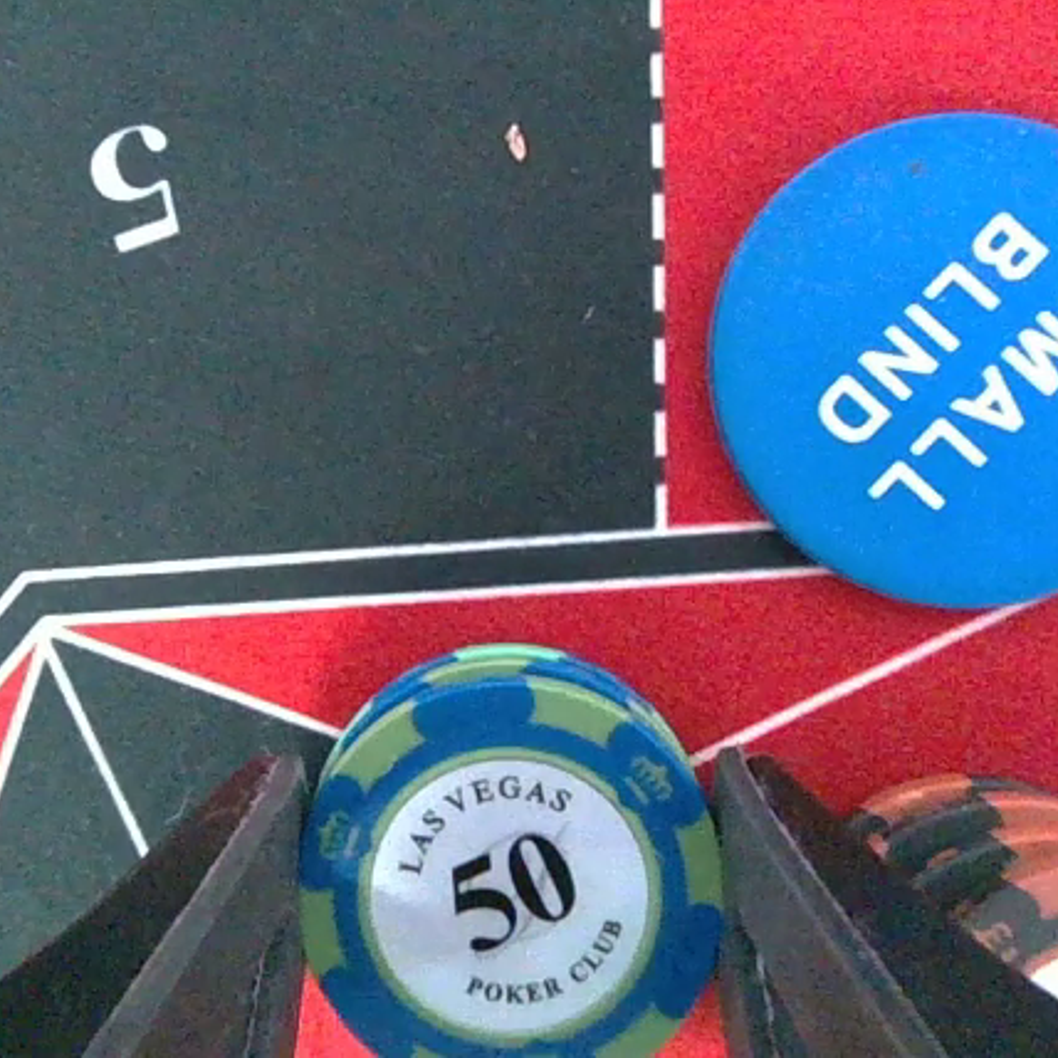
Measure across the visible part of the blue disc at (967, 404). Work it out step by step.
True size: about 4.9 cm
Endpoints: (967, 114), (967, 606)
Size in the image = 606 - 114 = 492 px
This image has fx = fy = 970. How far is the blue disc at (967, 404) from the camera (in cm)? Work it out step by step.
Depth = focal length * true size / size in the image = 970 * 4.9 / 492 = 9.7 cm
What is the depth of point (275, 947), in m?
0.058
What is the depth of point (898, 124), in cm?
9.6
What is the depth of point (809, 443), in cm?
9.6
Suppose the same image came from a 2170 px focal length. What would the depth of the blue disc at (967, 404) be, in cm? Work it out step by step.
Depth = focal length * true size / size in the image = 2170 * 4.9 / 492 = 21.6 cm
